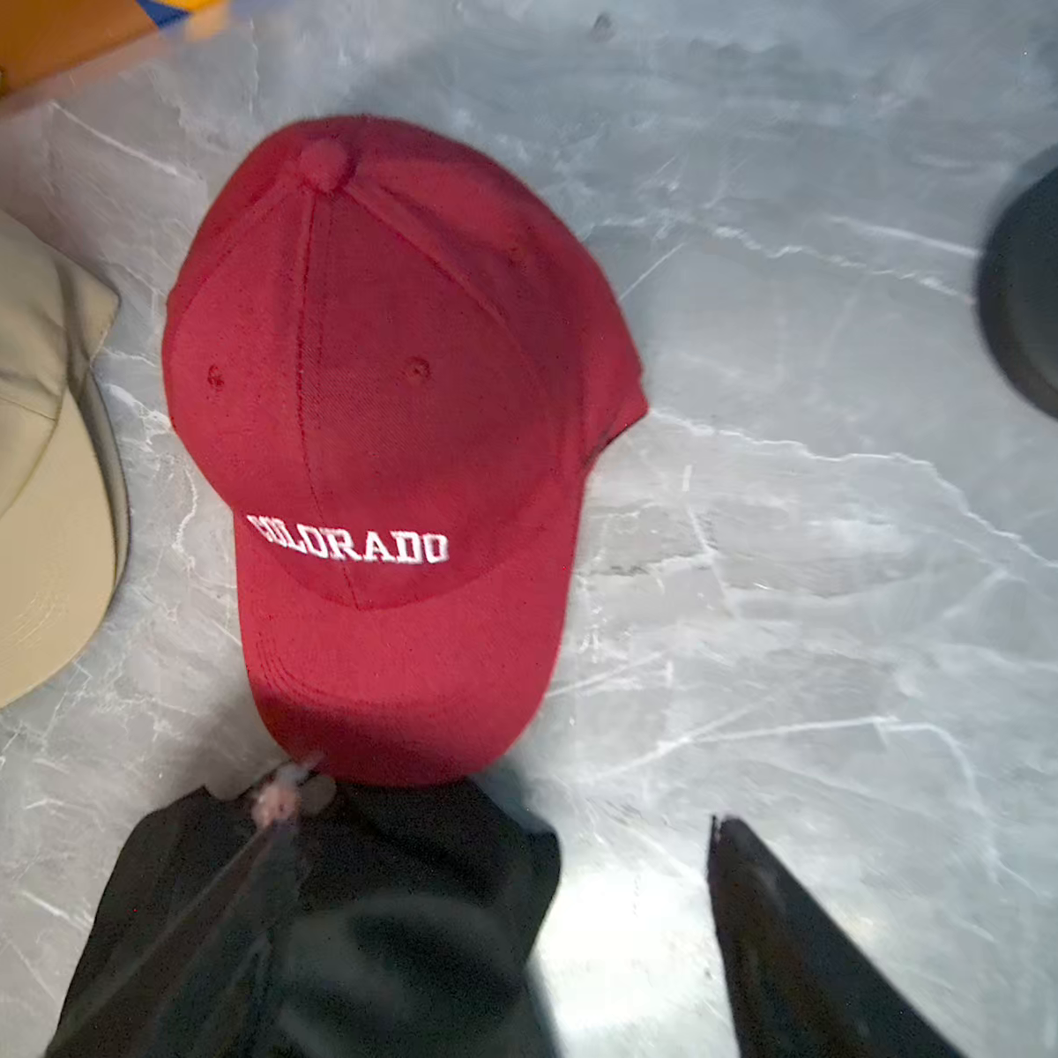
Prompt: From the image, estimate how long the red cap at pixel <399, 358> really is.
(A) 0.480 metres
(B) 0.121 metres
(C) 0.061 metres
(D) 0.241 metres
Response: (D) 0.241 metres

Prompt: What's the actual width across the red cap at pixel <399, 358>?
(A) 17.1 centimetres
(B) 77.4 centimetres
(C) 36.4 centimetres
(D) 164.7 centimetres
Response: (A) 17.1 centimetres

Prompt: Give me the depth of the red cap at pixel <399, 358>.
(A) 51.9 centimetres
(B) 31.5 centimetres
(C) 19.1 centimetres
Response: (C) 19.1 centimetres

